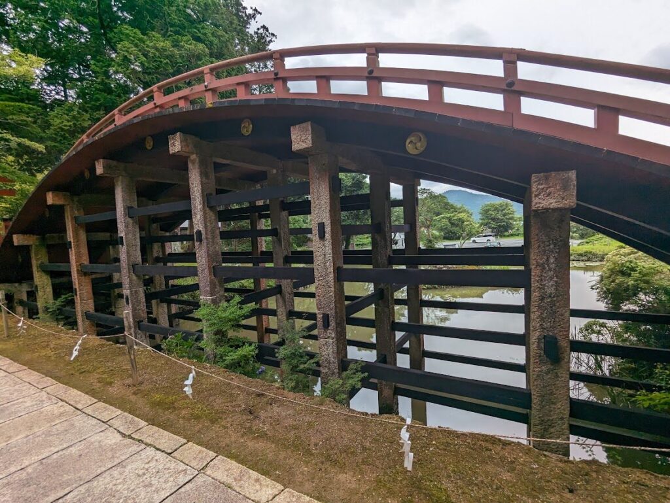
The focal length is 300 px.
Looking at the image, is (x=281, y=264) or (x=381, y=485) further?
(x=281, y=264)

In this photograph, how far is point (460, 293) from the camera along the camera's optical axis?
21.1 m

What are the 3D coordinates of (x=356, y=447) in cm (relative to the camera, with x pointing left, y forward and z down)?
(-20, 284, 185)

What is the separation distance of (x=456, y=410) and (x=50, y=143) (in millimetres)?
18040

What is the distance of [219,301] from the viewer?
6051mm

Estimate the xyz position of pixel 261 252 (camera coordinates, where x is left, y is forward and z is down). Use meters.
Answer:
(2.65, 10.87, 0.02)

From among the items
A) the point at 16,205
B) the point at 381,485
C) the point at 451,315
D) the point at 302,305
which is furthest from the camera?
the point at 302,305

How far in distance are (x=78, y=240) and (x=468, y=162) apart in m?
10.2

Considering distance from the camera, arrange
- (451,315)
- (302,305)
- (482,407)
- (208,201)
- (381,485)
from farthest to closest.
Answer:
(302,305) > (451,315) > (208,201) > (482,407) > (381,485)

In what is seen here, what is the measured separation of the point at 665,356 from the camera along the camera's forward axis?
4527 mm

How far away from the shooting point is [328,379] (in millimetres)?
4750

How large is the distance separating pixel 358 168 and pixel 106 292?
13659mm

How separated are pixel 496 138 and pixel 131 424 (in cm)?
521

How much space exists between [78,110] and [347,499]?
59.1ft

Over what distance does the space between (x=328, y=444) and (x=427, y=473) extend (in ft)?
3.05

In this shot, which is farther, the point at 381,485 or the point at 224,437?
the point at 224,437

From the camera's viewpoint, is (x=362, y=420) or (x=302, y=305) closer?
(x=362, y=420)

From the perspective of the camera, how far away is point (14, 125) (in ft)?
36.9

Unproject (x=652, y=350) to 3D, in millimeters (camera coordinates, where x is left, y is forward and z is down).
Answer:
(-4861, 4625, 1515)

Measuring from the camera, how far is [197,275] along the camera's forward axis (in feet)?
20.1

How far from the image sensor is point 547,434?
325 centimetres

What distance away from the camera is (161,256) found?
11727 mm

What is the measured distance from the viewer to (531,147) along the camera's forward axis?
321cm
